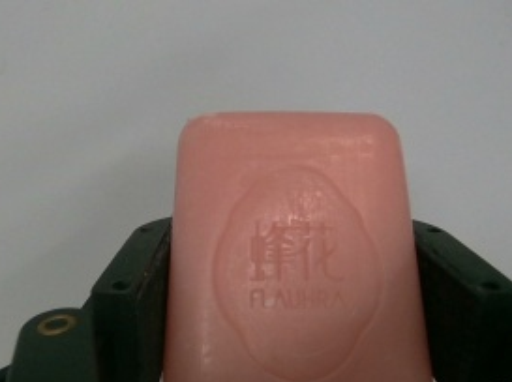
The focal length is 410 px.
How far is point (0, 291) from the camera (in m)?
0.134
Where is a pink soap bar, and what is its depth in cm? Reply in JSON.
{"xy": [299, 360], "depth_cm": 7.3}
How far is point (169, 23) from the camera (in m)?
0.177
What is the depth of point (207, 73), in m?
0.168
